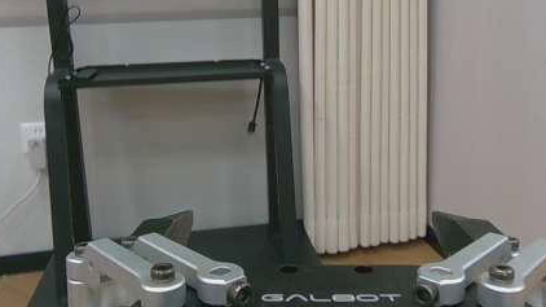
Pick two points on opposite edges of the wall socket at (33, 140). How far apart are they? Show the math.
Actual span ≈ 12.6 cm
Opposite edges: (32, 124), (35, 170)
Span in the image = sqrt((35 - 32)^2 + (170 - 124)^2) = 46 px
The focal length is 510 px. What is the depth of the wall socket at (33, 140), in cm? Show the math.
Depth = focal length * actual span / span in the image = 510 * 12.6 / 46 = 139.7 cm
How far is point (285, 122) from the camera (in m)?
1.23
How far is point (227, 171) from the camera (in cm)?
152.6
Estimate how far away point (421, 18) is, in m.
1.40
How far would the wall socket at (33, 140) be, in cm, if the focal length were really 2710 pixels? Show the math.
Depth = focal length * actual span / span in the image = 2710 * 12.6 / 46 = 742.3 cm
